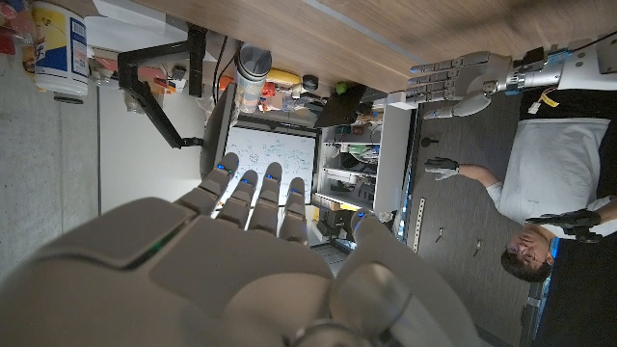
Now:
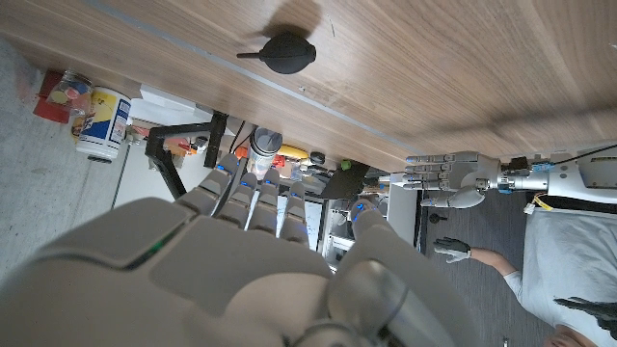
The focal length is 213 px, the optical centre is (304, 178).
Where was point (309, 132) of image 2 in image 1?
[302, 46]
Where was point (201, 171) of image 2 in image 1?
[185, 108]
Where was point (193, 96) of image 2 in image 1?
[161, 4]
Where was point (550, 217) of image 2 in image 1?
[540, 128]
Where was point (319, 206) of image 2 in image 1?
[313, 140]
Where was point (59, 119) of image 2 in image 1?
[3, 48]
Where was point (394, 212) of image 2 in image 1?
[388, 139]
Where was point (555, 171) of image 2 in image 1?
[572, 59]
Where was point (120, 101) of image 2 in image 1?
[71, 21]
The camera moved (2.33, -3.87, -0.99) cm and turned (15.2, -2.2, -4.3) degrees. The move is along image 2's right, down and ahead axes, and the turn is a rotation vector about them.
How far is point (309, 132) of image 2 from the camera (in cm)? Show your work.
Match in image 1: (302, 46)
Lens distortion: small, but non-square pixels can throw off triangulation
Depth by eye ≈ 70.1 cm
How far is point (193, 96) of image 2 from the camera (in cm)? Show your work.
Match in image 1: (161, 4)
Lens distortion: small, but non-square pixels can throw off triangulation
Depth by eye ≈ 58.5 cm
